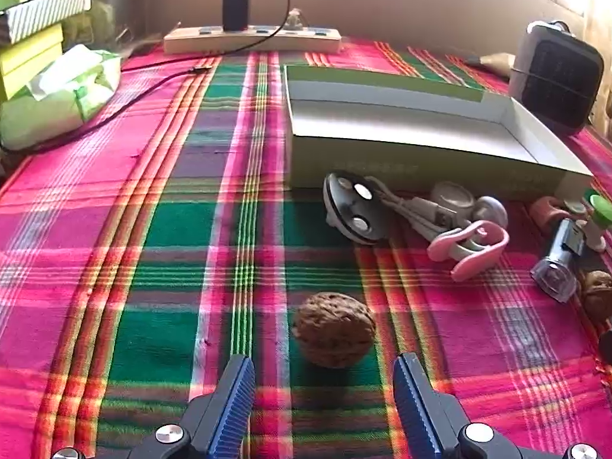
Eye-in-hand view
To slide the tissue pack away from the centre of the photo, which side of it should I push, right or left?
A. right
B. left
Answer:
A. right
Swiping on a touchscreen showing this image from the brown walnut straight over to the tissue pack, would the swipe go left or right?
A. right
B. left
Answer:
B. left
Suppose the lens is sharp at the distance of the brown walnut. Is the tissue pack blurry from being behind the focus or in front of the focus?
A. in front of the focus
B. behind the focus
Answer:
B. behind the focus
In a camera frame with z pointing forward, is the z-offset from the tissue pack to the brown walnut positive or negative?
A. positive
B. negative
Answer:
B. negative
